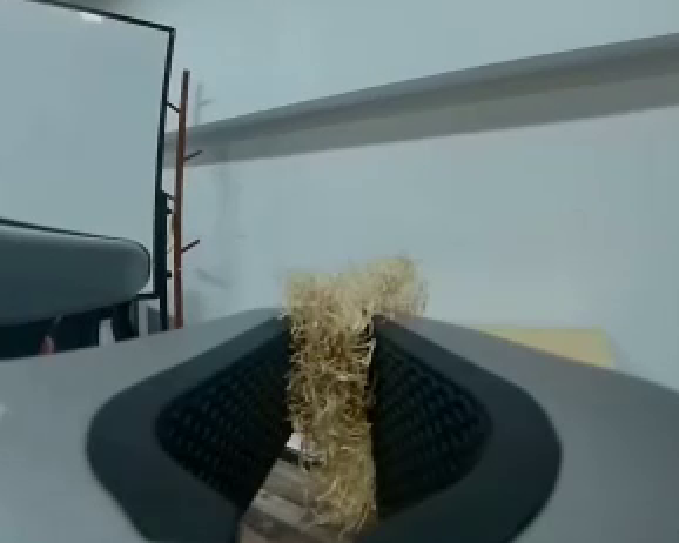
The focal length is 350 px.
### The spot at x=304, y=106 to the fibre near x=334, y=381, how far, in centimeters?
117.3

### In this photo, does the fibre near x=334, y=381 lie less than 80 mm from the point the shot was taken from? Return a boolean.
false

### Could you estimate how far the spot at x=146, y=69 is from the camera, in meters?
0.887

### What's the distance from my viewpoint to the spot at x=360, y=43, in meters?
0.923

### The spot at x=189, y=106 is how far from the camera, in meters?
1.357

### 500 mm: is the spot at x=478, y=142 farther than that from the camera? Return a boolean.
true

